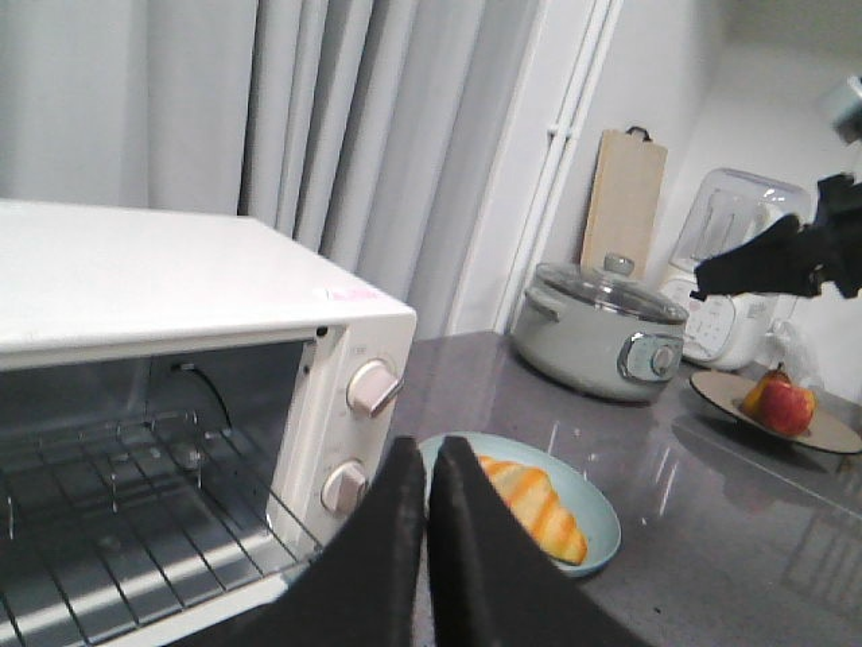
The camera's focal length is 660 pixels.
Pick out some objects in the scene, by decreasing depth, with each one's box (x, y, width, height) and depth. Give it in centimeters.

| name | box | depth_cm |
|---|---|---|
| wooden cutting board | [581, 128, 86, 150] | 122.6 |
| brown plate | [690, 371, 172, 83] | 105.9 |
| red apple | [756, 380, 60, 57] | 92.0 |
| silver rice cooker | [512, 263, 175, 139] | 90.1 |
| white curtain | [0, 0, 540, 337] | 80.0 |
| light blue plate | [419, 433, 202, 144] | 63.1 |
| orange bread | [478, 456, 109, 109] | 57.8 |
| white toaster oven | [0, 201, 415, 446] | 52.7 |

